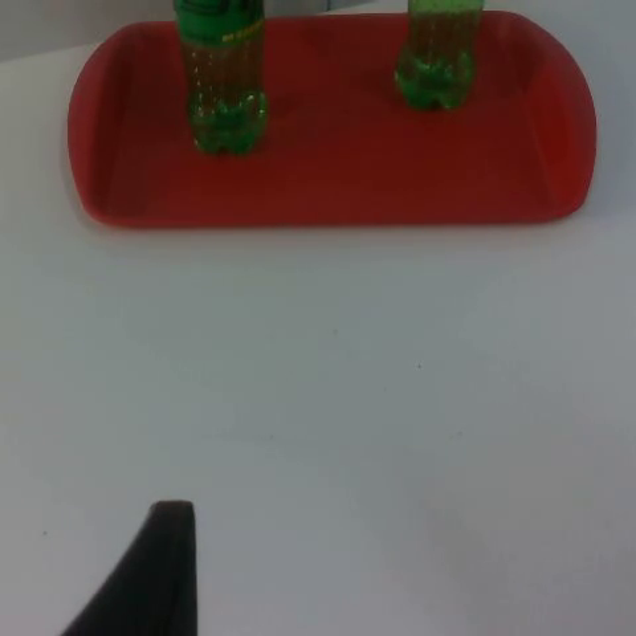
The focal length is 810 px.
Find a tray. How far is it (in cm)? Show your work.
Location: (319, 171)
Edges: (67, 124), (595, 117)
Span in pixels = sqrt((595 - 67)**2 + (124 - 117)**2) = 528 px
Real span ~ 38.1 cm
Distance from the camera = focal length * real span / span in pixels = 810 * 38.1 / 528 = 58.4 cm
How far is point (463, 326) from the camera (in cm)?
50.1
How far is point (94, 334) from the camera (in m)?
0.515
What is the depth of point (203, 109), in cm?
59.0
